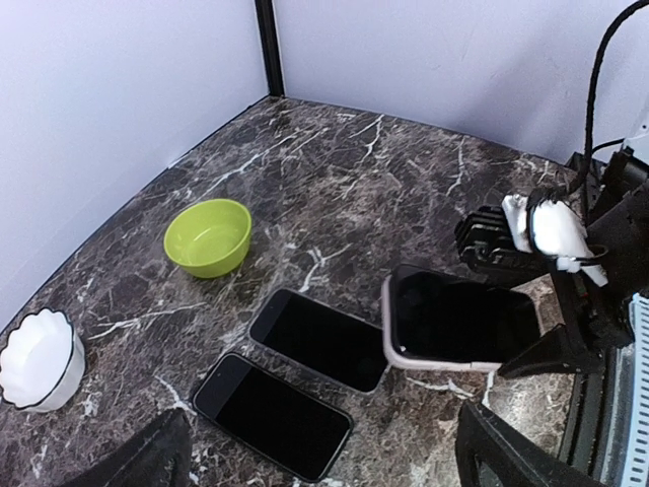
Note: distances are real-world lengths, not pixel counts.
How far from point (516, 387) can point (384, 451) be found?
0.489ft

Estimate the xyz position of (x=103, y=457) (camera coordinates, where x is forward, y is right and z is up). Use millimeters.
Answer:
(271, -223, -223)

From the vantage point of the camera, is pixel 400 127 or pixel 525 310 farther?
pixel 400 127

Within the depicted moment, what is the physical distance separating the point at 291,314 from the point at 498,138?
0.576 metres

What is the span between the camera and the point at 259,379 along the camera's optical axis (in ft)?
1.054

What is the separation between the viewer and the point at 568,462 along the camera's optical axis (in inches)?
8.93

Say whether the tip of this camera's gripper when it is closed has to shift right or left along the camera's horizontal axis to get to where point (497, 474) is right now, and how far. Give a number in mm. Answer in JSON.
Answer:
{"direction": "right", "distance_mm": 43}

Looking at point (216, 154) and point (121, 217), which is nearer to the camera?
point (121, 217)

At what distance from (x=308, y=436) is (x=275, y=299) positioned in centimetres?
15.7

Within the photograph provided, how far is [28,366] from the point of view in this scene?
1.085ft

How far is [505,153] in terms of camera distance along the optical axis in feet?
1.843

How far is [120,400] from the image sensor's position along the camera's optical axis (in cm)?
31.7

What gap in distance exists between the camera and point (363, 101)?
76.9 centimetres

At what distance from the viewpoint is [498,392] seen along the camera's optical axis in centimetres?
29.3

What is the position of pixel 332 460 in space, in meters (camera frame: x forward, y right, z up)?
(0.266, 0.014, -0.189)

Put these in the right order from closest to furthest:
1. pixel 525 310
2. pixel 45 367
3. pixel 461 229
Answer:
pixel 461 229, pixel 525 310, pixel 45 367

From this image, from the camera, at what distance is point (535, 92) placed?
532 millimetres

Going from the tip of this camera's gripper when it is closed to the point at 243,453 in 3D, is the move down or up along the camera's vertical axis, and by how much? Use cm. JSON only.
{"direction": "down", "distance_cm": 13.9}

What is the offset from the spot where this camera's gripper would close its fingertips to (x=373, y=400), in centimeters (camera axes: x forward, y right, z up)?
(21.4, 5.2, -9.4)

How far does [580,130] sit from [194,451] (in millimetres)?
802

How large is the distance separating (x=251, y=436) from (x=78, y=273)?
37.4cm

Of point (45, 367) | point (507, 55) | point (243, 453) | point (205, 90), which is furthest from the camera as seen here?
point (205, 90)

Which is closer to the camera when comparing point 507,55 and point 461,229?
point 461,229

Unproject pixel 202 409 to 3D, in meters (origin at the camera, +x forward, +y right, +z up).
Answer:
(0.304, -0.112, -0.161)

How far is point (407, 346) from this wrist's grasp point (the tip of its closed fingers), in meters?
0.142

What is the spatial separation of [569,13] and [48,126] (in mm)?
871

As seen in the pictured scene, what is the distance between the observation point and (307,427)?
289mm
